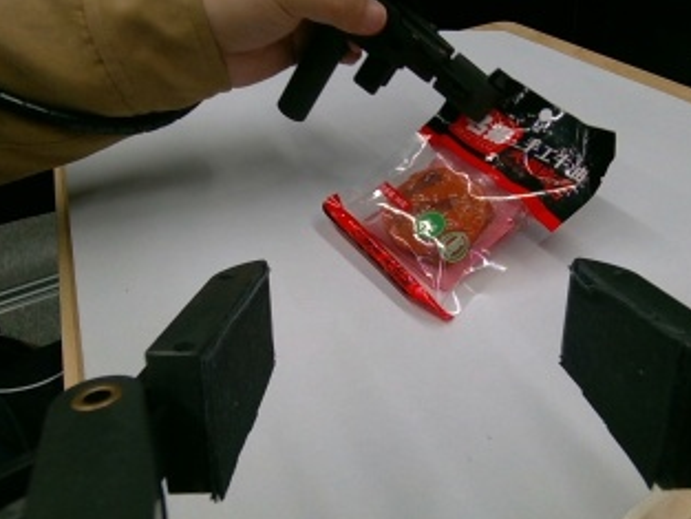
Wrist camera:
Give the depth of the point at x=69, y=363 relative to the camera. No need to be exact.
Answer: Around 0.27 meters
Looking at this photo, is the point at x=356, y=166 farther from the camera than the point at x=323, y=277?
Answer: Yes
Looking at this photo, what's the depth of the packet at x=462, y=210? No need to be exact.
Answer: Around 0.29 meters
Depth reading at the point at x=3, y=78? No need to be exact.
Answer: Around 0.30 meters
